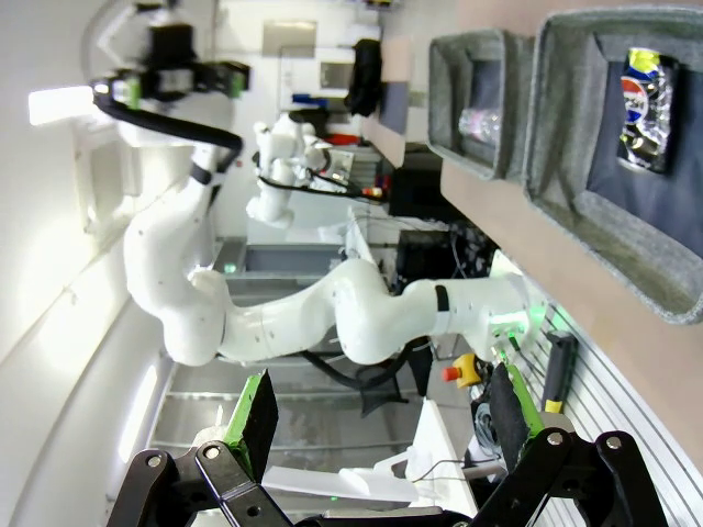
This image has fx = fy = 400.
the point at (358, 31) distance from viewpoint (cm) ... 503.4
the point at (146, 15) z-depth (cm) ... 34.3
deeper object, the point at (637, 272) vs the point at (326, 433) ... point at (326, 433)
